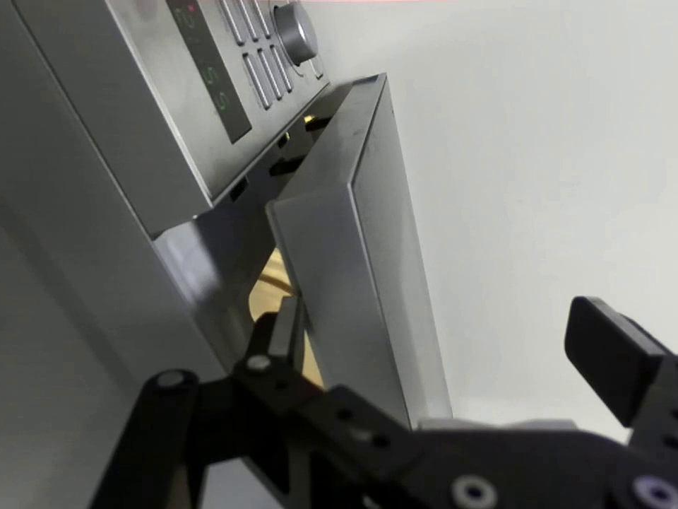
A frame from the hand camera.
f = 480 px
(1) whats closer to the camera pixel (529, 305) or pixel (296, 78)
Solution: Pixel (296, 78).
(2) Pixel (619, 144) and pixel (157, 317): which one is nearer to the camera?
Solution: Pixel (157, 317).
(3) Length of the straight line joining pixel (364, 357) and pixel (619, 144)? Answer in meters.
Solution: 0.298 m.
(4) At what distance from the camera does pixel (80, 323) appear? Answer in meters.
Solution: 0.168 m.
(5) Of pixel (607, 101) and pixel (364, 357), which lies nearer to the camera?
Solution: Pixel (364, 357).
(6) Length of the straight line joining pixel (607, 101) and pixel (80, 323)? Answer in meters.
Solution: 0.360 m.
